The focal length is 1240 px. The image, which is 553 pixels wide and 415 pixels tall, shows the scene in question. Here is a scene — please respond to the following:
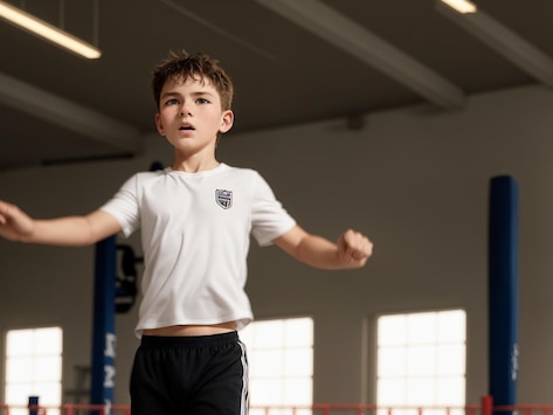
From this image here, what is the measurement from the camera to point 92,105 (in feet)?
53.7

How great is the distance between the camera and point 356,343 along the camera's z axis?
50.6 ft

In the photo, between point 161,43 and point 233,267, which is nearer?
point 233,267

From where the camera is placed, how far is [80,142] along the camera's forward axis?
17700 mm

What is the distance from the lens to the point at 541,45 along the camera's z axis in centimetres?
1351

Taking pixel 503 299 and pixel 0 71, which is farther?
pixel 0 71

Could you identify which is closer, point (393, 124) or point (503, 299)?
point (503, 299)

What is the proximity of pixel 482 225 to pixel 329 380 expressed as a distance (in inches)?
111

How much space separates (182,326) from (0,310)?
53.7 ft

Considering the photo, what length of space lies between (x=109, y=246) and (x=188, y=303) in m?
9.19

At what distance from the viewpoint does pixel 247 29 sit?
13.1m

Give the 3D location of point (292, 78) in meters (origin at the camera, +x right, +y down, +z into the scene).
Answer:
(0.19, -1.53, 14.78)

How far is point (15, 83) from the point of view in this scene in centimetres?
1513

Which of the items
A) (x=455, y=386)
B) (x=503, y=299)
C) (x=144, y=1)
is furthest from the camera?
(x=455, y=386)

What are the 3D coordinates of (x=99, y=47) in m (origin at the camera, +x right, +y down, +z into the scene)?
(-1.97, -1.79, 13.88)

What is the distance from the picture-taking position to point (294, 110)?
16.1 meters

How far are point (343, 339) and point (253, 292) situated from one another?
1539mm

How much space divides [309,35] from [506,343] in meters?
6.00

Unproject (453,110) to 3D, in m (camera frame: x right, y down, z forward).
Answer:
(2.16, -1.19, 15.19)

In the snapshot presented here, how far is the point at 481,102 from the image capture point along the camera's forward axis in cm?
1501

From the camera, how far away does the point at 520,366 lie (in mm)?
14184

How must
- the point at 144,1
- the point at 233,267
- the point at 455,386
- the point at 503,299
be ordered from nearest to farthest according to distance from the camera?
the point at 233,267 < the point at 503,299 < the point at 144,1 < the point at 455,386

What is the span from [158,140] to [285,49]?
4209 mm
